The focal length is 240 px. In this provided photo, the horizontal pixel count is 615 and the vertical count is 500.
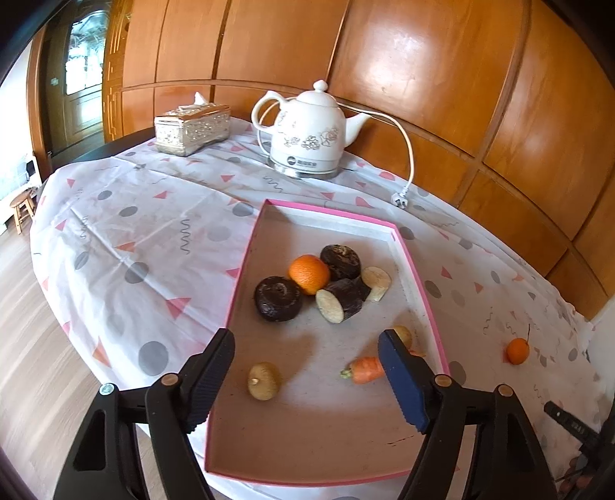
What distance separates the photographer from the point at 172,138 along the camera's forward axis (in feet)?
1.33

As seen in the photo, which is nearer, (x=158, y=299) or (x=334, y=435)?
(x=334, y=435)

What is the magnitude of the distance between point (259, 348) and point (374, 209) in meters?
0.29

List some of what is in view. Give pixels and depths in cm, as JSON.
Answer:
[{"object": "small tan bulb", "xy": [264, 381], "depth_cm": 14.4}, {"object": "white teapot kettle", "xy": [307, 135], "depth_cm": 37.2}, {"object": "cut dark vegetable", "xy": [340, 301], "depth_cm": 19.4}, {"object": "carrot", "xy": [366, 369], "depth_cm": 16.6}, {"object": "pink-rimmed tray", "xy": [246, 262], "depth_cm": 22.3}, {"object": "patterned cloth", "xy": [153, 230], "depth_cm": 25.6}]

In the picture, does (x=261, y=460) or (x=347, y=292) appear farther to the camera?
(x=347, y=292)

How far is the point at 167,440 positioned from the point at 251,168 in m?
0.45

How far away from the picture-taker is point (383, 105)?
0.41 meters

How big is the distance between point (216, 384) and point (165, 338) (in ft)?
0.39

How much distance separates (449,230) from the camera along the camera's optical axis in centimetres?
41.6

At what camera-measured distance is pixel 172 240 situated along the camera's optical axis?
0.25 m

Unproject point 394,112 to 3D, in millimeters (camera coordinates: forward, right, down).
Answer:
(408, 196, -340)

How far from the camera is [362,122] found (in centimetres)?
38.9

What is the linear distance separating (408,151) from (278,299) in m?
0.46

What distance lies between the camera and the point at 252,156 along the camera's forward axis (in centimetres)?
46.1

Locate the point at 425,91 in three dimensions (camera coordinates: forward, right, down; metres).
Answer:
(0.345, 0.253, -0.373)

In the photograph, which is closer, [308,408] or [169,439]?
[169,439]

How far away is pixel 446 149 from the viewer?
1.330 feet

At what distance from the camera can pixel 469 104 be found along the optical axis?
1.021ft
